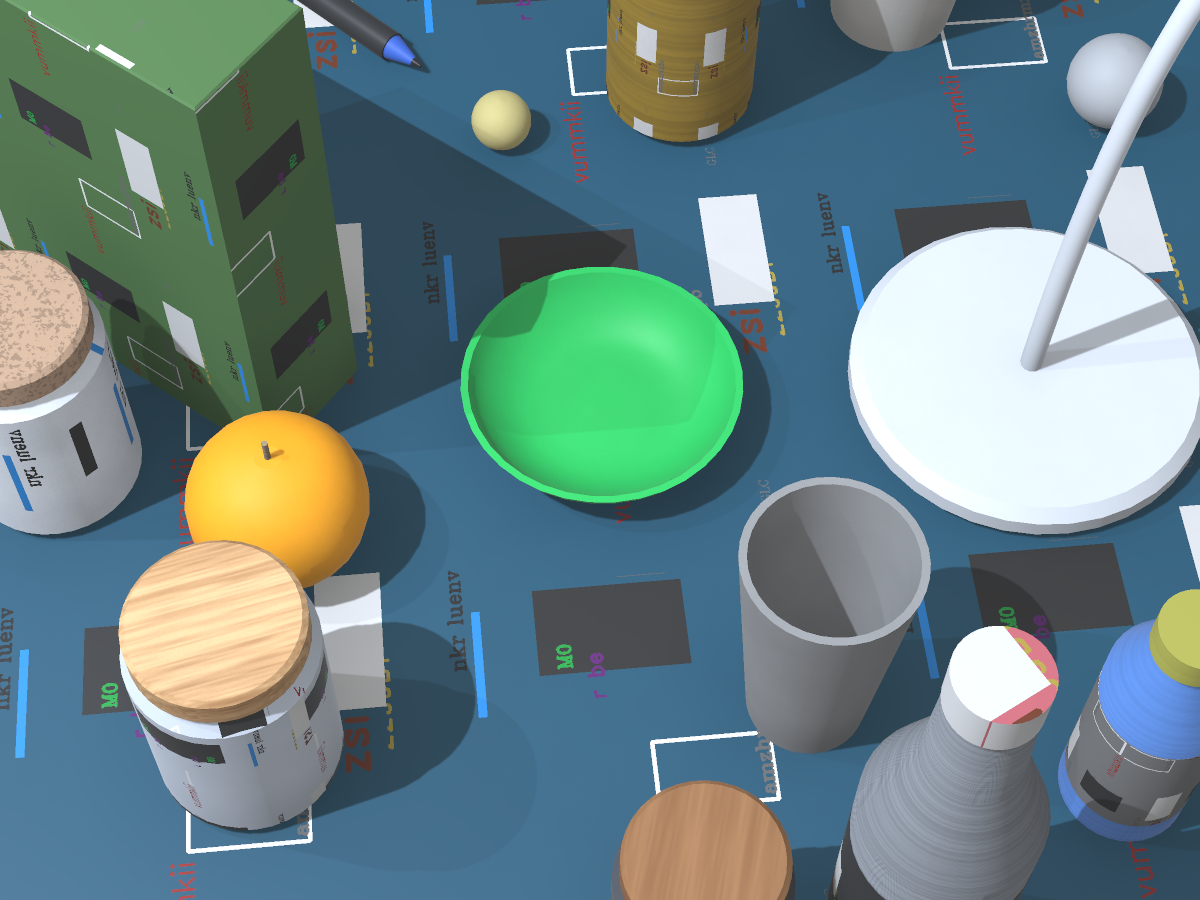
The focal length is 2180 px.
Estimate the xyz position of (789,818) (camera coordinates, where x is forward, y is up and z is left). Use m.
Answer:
(0.823, -0.139, -0.071)

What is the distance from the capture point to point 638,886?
27.55 inches

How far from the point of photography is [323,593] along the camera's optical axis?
87.1cm

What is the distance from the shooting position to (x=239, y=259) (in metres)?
0.79

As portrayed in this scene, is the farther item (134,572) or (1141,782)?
(134,572)

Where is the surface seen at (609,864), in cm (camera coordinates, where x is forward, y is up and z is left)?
(81.3, -15.4, -0.4)

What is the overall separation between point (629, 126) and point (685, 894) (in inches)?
16.49

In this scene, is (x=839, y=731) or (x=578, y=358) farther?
(x=578, y=358)

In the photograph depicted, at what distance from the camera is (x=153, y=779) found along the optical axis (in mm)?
829

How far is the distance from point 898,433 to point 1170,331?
12.9cm

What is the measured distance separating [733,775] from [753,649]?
7.4 cm

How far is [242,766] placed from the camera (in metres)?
0.76

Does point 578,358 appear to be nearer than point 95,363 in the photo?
No

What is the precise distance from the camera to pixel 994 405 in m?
0.90

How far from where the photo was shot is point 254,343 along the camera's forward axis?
0.83m

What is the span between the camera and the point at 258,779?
776 millimetres

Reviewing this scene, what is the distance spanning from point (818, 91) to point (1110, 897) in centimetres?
40.0

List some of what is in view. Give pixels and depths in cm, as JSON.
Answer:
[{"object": "bottle", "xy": [957, 784], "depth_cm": 63.0}]
